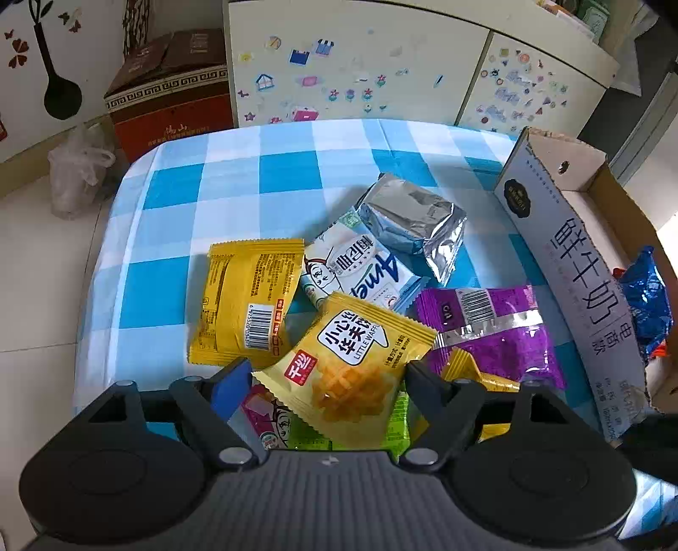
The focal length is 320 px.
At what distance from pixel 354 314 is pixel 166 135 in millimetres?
490

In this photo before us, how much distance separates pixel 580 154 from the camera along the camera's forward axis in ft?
0.824

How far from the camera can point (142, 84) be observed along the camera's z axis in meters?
0.337

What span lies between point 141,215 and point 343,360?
8.87 inches

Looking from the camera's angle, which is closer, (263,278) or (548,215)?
(263,278)

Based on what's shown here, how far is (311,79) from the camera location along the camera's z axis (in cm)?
26.3

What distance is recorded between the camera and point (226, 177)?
0.861 ft

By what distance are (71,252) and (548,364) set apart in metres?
0.811

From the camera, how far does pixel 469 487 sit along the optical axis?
4.8 centimetres

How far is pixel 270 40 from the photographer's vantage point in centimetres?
21.5

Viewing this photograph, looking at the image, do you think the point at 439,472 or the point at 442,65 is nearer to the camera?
the point at 439,472

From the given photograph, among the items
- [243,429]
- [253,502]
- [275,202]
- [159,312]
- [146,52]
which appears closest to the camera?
[253,502]

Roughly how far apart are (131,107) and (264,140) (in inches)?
11.42

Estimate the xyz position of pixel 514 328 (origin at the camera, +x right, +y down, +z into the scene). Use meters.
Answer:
(0.117, 0.024, 0.174)

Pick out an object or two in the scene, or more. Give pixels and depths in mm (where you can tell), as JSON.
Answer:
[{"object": "yellow waffle packet", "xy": [348, 365], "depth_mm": 129}, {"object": "blue bag", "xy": [646, 297]}, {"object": "cardboard box", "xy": [593, 297], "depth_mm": 182}, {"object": "checked tablecloth", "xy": [237, 187], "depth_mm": 257}]

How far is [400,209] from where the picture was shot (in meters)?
0.220

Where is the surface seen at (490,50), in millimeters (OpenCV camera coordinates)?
(179, -268, 239)

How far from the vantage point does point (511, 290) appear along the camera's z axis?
18.7 cm
